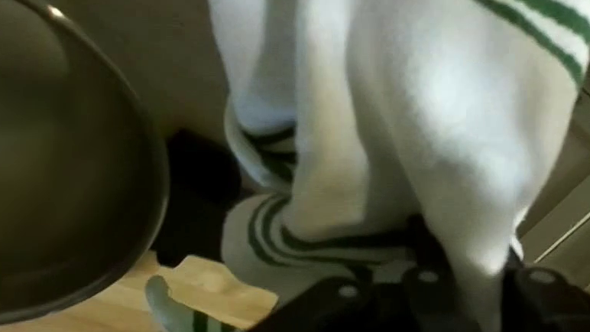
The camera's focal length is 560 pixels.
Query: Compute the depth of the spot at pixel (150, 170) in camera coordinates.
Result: ~32.8 cm
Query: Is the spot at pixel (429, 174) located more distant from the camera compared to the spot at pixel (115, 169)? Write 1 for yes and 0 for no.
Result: 0
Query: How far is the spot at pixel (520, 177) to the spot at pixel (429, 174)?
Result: ~2.0 cm
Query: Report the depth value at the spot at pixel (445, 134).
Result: ~12.4 cm
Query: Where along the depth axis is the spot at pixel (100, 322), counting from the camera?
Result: ~53.1 cm
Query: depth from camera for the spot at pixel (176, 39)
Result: ~37.5 cm
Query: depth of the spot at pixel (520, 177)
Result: ~12.4 cm
